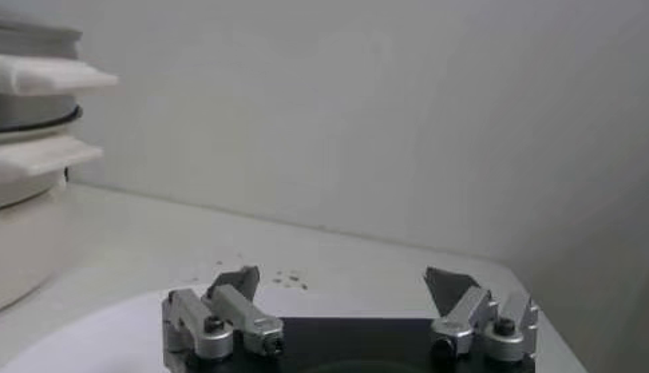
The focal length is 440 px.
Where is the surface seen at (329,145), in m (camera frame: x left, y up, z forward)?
(-0.007, 0.056, 0.594)

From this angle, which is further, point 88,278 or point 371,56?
point 371,56

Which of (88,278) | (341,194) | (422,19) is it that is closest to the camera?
(88,278)

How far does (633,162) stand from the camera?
0.561 m

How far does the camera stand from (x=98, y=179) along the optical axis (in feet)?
2.106

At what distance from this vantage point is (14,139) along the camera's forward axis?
29.9cm

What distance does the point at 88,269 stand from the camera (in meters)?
0.423

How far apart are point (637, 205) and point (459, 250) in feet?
0.777

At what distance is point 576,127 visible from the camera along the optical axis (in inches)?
21.89

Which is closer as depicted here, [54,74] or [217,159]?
[54,74]

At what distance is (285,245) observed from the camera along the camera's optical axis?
0.552 meters

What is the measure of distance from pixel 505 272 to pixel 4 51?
1.936 feet

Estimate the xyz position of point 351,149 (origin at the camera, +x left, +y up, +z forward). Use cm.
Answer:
(-3.6, 5.1, 59.2)

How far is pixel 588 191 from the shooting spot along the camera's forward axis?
1.893 ft

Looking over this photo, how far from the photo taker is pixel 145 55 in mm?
586

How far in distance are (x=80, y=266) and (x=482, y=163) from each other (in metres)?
0.485

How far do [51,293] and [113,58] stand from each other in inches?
13.69

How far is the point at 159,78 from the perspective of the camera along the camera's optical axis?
0.592 meters

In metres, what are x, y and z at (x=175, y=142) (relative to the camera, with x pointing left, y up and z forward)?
(0.210, 0.062, 0.615)

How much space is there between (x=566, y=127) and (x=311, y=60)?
340mm

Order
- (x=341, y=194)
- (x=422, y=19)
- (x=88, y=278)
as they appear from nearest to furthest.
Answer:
(x=88, y=278) → (x=422, y=19) → (x=341, y=194)

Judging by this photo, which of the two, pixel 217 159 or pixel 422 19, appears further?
pixel 217 159

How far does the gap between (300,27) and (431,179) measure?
0.870 ft
